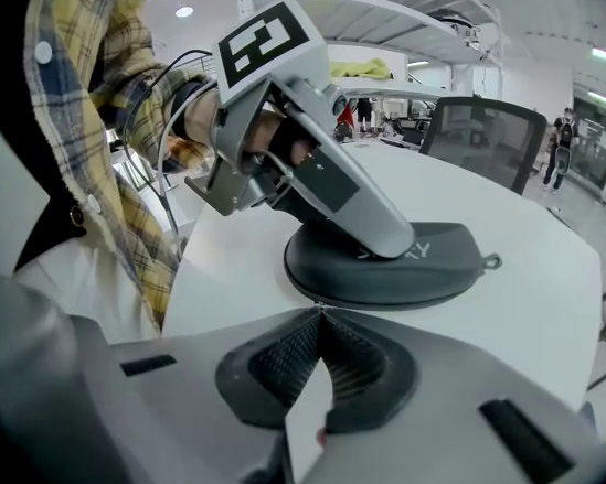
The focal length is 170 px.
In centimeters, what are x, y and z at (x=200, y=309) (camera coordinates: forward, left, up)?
(16.5, 11.2, -7.4)

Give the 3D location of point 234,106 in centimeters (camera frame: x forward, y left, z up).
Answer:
(9.3, 5.1, 9.4)

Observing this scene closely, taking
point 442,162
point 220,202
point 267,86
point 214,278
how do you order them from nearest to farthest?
point 267,86 → point 220,202 → point 214,278 → point 442,162

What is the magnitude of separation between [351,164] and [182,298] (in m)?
0.229

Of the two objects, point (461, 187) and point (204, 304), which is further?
point (461, 187)

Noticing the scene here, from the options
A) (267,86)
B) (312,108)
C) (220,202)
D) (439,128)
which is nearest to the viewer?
(267,86)

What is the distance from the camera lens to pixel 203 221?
12.27 inches

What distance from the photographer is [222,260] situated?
0.715ft

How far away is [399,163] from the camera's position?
0.354 meters

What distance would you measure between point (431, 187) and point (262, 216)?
0.318m

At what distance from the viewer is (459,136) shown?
0.423 m

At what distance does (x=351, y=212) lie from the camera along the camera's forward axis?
101 mm

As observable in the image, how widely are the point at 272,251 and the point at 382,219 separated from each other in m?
0.147

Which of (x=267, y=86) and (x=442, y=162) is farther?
(x=442, y=162)

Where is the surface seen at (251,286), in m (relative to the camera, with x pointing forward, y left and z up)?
(0.178, 0.057, -0.048)

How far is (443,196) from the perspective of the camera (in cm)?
22.7

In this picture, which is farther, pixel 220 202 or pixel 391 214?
pixel 220 202

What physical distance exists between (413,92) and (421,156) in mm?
566

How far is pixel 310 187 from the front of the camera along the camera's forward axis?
0.104m

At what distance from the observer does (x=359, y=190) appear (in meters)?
0.095

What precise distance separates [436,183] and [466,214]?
10.8 cm

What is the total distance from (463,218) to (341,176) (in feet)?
0.752

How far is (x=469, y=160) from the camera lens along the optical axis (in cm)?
41.1
